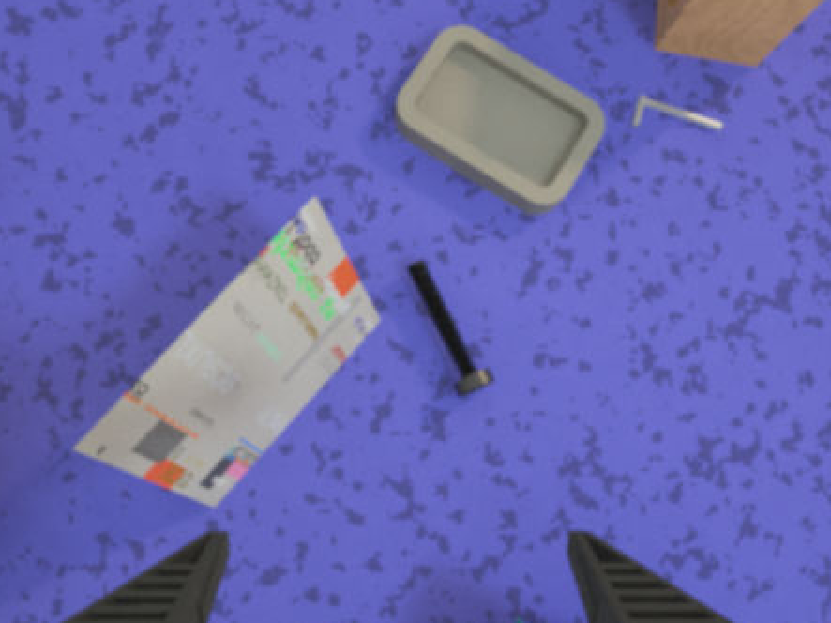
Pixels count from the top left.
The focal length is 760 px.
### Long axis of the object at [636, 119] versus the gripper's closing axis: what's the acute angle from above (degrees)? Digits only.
17

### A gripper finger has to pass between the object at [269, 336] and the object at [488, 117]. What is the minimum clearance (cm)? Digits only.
8.0

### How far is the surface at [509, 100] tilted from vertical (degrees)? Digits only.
90

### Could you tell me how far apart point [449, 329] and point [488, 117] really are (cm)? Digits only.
11.1

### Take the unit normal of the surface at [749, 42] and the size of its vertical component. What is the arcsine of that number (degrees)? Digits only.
0

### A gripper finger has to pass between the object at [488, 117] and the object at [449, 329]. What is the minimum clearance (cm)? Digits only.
5.1

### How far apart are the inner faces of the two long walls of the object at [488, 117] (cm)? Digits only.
4.6

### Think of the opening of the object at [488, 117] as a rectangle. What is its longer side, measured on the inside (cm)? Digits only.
7.8

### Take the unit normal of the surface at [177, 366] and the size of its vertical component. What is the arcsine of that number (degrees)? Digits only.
19

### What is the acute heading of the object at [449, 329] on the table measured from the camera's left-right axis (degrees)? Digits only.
64

